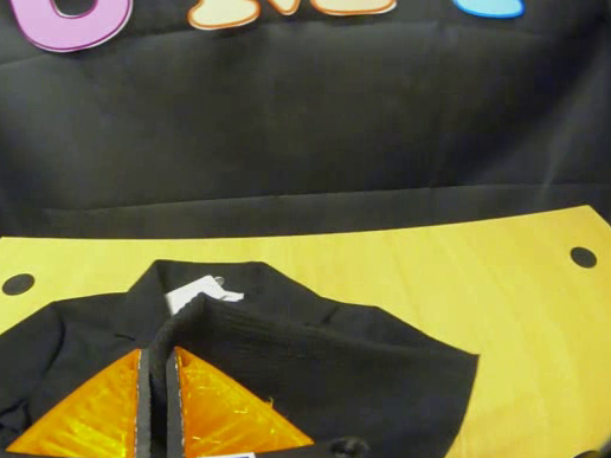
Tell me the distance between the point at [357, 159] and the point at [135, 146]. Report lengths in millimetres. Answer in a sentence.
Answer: Taking depth into account, the point at [357, 159] and the point at [135, 146] are 420 millimetres apart.
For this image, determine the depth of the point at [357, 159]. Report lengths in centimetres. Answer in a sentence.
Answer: The z-distance from the camera to the point at [357, 159] is 72.5 centimetres.
